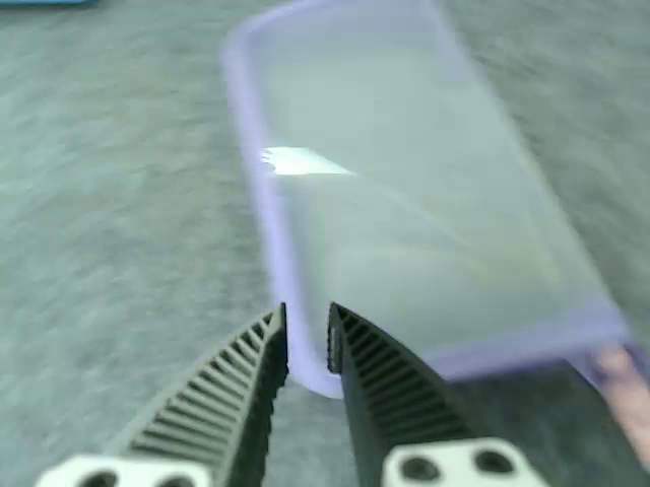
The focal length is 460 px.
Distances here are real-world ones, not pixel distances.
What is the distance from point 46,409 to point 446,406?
0.626 feet

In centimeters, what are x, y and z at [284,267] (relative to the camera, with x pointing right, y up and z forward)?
(-1.8, -1.1, 22.0)

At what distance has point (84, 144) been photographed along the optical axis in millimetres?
271

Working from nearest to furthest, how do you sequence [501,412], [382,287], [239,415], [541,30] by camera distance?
1. [239,415]
2. [501,412]
3. [382,287]
4. [541,30]

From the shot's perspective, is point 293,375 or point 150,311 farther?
point 150,311

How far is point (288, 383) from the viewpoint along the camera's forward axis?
197mm

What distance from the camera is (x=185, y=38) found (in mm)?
299

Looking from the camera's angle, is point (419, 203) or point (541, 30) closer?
point (419, 203)

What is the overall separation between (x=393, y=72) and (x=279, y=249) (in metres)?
0.124

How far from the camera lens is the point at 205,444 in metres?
0.081

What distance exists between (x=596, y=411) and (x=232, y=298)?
0.159m

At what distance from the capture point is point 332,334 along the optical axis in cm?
12.6

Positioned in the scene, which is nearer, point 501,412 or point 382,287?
point 501,412

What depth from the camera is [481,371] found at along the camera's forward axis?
18.1 centimetres

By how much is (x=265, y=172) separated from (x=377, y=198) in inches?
2.44

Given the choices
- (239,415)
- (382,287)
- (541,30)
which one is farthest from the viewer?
(541,30)

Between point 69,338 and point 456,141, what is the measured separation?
0.701ft

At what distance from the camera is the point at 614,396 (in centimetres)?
16.9

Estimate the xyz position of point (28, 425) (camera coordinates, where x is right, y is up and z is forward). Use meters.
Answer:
(-0.130, -0.080, 0.202)

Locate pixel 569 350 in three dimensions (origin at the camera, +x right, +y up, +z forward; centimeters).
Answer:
(8.3, -3.6, 15.5)

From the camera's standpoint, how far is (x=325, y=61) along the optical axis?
0.273 meters

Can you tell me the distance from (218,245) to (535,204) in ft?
0.506

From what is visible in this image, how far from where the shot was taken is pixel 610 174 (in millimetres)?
218
